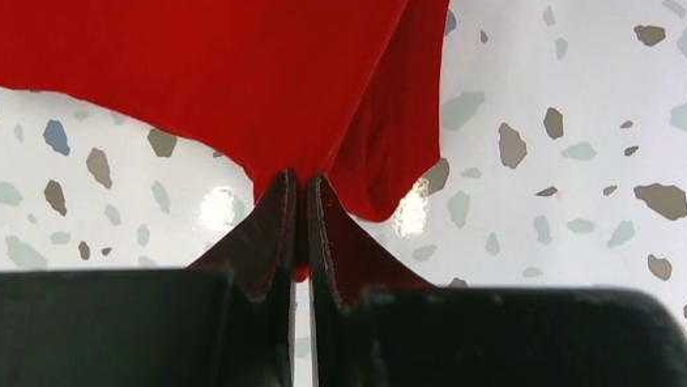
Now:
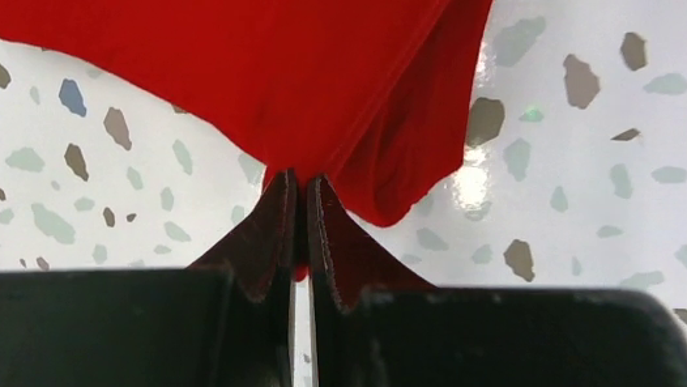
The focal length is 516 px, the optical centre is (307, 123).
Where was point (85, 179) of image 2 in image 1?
[63, 214]
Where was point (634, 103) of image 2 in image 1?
[553, 166]
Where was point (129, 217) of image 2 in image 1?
[105, 251]
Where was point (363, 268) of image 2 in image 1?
on the gripper
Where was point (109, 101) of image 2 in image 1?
[93, 142]
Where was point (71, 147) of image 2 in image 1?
[51, 183]
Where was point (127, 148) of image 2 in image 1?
[107, 186]
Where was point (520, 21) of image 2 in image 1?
[464, 93]
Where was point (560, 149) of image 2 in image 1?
[494, 202]
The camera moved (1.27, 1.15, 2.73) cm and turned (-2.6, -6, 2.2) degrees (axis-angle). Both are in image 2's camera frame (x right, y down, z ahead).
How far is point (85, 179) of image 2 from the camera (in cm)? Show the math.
In image 1: (63, 214)
Lens distortion: small
Without the rotation = (63, 214) rotated by (2.6, 6, -2.2) degrees = (131, 195)
Disparity in x = 131 - 85 = 46 px
Pixels from centre = 131 - 307 = -176 px
Depth = (focal length · move right - pixels from centre · move ahead) / disparity = (516 · 1.27 - (-176) · 2.73) / 46 = (655.32 - (-480.48)) / 46 = 1135.8 / 46 = 24.7 cm
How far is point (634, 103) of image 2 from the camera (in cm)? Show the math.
In image 1: (553, 166)
Lens distortion: small
Without the rotation = (553, 166) rotated by (2.6, 6, -2.2) degrees = (623, 133)
Disparity in y = 133 - 103 = 30 px
Pixels from centre = 133 - 123 = 10 px
Depth = (focal length · move down - pixels from centre · move ahead) / disparity = (516 · 1.15 - 10 · 2.73) / 30 = (593.4 - 27.3) / 30 = 566.1 / 30 = 18.9 cm
